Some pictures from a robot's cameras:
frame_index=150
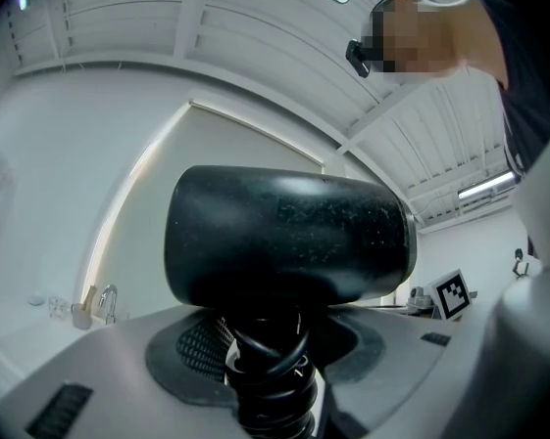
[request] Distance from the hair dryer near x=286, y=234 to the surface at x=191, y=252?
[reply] Around 4.6 cm.
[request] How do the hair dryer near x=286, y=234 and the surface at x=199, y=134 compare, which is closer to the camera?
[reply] The hair dryer near x=286, y=234 is nearer the lens.
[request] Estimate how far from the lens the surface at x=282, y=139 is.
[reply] Approximately 155.3 cm.
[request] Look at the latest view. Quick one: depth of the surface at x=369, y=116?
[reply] 138.9 cm, roughly.
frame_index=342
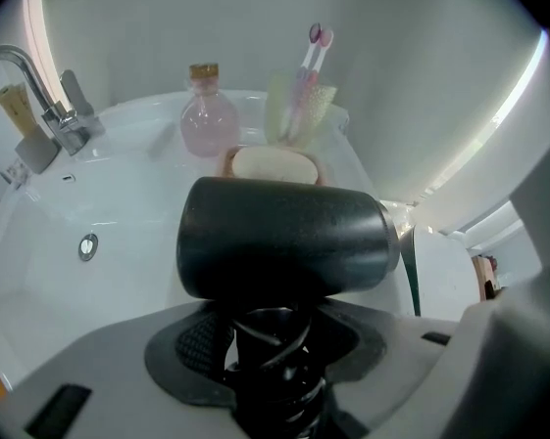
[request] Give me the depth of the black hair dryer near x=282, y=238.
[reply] It's about 7.2 cm away.
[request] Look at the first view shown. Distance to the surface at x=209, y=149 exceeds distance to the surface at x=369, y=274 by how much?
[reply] 104.2 cm behind.
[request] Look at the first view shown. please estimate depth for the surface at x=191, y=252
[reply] Depth: 6.4 cm.
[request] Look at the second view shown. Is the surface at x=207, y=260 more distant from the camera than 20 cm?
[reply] nope
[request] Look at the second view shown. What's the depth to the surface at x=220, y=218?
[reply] Approximately 7.0 cm.
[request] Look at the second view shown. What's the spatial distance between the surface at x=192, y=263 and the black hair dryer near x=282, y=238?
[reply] About 4.9 cm apart.
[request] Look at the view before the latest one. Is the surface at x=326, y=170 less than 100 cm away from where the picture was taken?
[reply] nope
